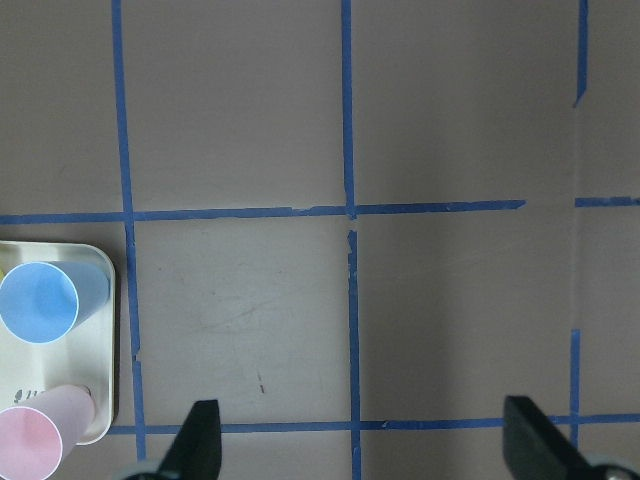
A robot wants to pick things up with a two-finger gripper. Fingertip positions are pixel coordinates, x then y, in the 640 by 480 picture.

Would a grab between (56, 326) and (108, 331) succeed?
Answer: No

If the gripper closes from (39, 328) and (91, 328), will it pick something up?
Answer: No

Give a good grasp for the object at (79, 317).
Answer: [[68, 246], [99, 328]]

